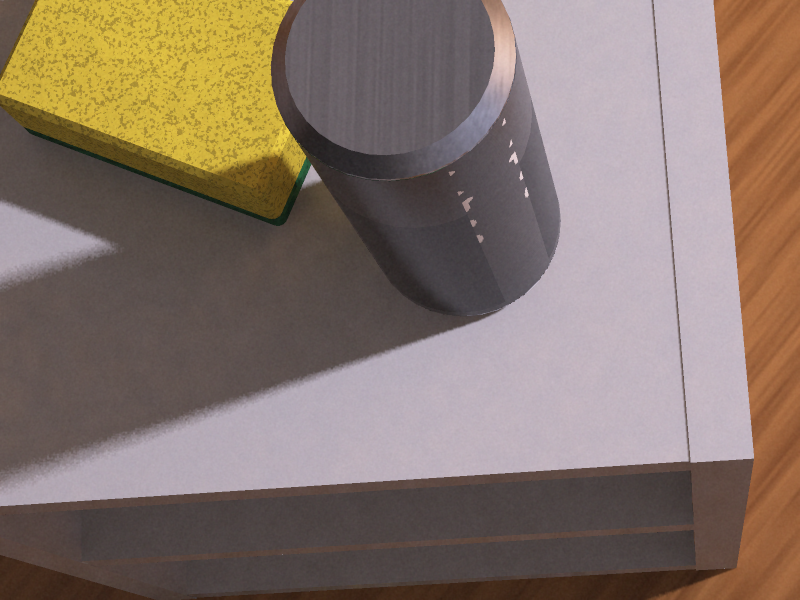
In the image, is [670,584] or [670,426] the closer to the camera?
[670,426]

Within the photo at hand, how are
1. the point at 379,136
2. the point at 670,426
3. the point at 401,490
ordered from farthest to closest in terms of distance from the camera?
the point at 401,490 → the point at 670,426 → the point at 379,136

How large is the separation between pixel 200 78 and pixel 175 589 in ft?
1.066

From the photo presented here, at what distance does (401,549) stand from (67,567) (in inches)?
6.47

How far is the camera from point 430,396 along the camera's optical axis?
510mm

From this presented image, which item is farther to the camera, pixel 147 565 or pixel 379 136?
pixel 147 565

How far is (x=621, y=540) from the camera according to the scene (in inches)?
30.27

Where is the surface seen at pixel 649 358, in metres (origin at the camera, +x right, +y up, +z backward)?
(0.068, -0.016, -0.503)

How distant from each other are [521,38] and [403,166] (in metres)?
0.155

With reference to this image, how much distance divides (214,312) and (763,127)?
370 mm

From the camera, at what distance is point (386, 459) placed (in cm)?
50.8

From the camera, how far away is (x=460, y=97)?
38.7 cm

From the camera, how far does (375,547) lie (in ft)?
2.150

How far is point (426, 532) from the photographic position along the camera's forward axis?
642 millimetres

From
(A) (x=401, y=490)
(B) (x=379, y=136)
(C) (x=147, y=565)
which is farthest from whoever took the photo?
(C) (x=147, y=565)

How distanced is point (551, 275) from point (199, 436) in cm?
10.8

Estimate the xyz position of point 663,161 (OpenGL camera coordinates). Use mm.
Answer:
(73, 38, -515)

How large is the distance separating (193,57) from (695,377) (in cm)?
16.3

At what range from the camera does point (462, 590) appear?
0.791 meters

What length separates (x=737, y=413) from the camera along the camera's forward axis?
495 mm

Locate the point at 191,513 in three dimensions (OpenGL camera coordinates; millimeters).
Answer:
(-74, -76, -657)

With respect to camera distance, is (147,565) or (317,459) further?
(147,565)

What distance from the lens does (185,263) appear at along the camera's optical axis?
20.90 inches
